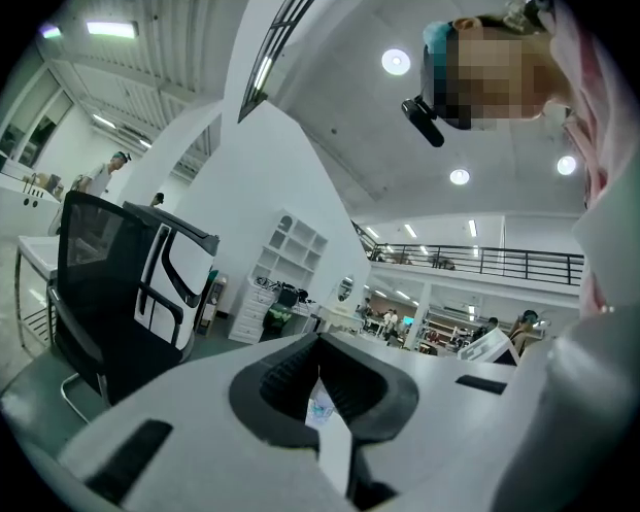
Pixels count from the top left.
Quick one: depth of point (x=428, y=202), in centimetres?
495.2 centimetres
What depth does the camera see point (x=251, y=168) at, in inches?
80.5 inches
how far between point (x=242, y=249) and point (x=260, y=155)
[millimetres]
1509 millimetres
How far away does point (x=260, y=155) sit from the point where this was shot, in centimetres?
208.7 centimetres
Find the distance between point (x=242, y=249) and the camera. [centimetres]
208.9 centimetres
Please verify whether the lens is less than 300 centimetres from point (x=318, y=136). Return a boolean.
false
